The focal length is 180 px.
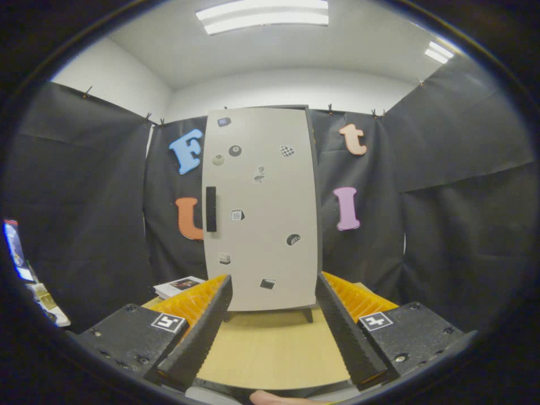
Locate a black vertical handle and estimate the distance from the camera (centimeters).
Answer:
(211, 209), 42.9 centimeters

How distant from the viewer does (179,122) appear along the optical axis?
0.917 m

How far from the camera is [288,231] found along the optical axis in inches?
17.13

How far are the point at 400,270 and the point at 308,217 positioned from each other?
886 mm

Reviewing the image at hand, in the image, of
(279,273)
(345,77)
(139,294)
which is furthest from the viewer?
(345,77)

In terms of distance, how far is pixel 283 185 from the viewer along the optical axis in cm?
44.3

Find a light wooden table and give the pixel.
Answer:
(271, 349)

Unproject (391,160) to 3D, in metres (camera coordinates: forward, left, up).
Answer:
(0.832, -0.688, 0.275)

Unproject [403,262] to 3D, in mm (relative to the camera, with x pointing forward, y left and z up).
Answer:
(807, -809, -414)

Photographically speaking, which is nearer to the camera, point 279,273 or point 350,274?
point 279,273

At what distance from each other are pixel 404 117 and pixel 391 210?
26.76 inches

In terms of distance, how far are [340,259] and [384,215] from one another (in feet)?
1.172

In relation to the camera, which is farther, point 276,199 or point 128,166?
point 128,166

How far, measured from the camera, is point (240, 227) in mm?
431

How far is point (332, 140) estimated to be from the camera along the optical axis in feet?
2.888

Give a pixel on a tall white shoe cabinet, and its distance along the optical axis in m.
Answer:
(263, 208), 0.437 m

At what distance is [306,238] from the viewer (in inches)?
17.15

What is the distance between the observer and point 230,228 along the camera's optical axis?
0.431 m

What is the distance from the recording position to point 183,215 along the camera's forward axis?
85.5 cm

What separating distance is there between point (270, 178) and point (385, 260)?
0.872 meters
